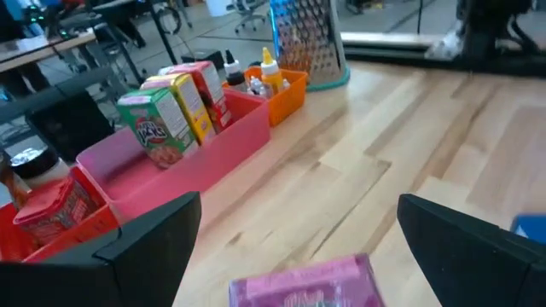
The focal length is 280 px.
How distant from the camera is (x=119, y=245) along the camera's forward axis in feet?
0.212

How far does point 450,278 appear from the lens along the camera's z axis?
81mm

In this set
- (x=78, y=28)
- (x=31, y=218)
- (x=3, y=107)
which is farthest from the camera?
(x=78, y=28)

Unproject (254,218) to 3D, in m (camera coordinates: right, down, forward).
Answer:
(-0.025, 0.075, 0.329)

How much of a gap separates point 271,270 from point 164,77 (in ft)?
1.042

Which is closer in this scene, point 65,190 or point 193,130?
point 65,190

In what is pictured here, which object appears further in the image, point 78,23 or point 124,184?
point 78,23

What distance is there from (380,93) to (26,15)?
375.1cm

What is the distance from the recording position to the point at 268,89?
0.469m

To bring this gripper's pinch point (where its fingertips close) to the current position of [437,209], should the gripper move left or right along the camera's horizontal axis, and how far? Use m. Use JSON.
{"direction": "right", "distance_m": 0.042}

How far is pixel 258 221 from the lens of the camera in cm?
32.6

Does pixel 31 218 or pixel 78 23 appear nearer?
pixel 31 218

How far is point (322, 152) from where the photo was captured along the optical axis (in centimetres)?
39.9

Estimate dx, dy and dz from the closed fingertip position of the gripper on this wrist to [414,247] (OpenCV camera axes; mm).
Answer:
(39, 13, -12)

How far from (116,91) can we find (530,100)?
3232mm

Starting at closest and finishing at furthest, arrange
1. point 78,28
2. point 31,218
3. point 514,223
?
point 514,223
point 31,218
point 78,28

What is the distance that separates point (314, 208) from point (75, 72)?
144.87 inches

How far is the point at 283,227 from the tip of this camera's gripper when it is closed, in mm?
210

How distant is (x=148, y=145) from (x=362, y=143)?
324 millimetres

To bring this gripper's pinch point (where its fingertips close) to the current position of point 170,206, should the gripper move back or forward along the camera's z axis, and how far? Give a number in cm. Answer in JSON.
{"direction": "back", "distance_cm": 1.9}

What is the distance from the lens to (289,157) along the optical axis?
1.336 ft

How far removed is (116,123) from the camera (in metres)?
2.821

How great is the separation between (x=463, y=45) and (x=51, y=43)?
330.5 cm

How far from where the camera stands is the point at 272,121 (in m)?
0.474

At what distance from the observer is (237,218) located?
0.336 m

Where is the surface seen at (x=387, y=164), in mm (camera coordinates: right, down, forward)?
(143, 10, 352)

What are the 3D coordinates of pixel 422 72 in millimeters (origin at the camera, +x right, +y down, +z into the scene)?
(279, -157, 519)
